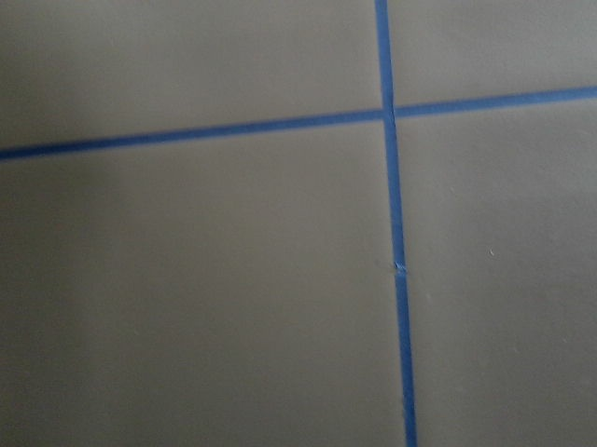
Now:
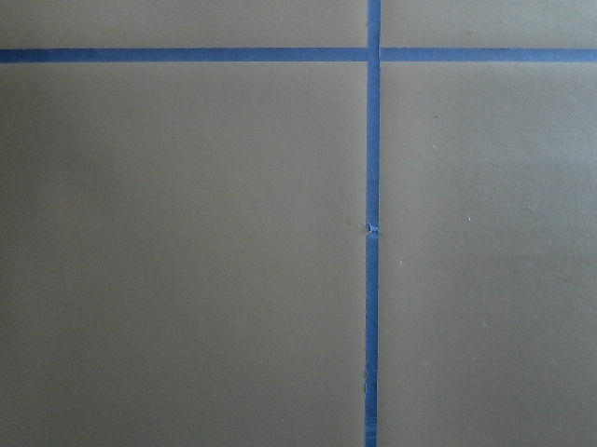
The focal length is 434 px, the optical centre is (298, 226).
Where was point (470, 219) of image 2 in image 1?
[492, 253]
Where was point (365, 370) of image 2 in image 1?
[403, 396]
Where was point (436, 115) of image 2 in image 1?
[451, 162]
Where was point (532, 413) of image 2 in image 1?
[569, 433]
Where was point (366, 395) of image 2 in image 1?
[406, 419]
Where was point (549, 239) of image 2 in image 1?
[573, 268]
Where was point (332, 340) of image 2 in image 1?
[371, 370]
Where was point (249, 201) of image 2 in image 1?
[288, 250]
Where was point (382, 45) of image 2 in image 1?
[396, 104]
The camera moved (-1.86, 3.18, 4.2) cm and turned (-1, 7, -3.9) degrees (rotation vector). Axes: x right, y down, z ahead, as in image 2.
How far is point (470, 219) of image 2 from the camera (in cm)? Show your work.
Same point in image 1: (492, 253)
Lens distortion: small
Corrected for the turn = (492, 253) rotated by (1, -7, 3.9) degrees = (429, 255)
Disparity in x = 429 - 470 = -41 px
Pixels from centre = 429 - 298 = 131 px
Depth = (focal length · move right - pixels from centre · move ahead) / disparity = (434 · (-1.86) - 131 · 4.2) / (-41) = (-807.24 - 550.2) / (-41) = -1357.44 / (-41) = 33.1 cm
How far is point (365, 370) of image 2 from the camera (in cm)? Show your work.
Same point in image 1: (403, 396)
Lens distortion: small
Corrected for the turn = (403, 396) rotated by (1, -7, 3.9) degrees = (337, 389)
Disparity in x = 337 - 365 = -28 px
Pixels from centre = 337 - 298 = 39 px
Depth = (focal length · move right - pixels from centre · move ahead) / disparity = (434 · (-1.86) - 39 · 4.2) / (-28) = (-807.24 - 163.8) / (-28) = -971.04 / (-28) = 34.7 cm
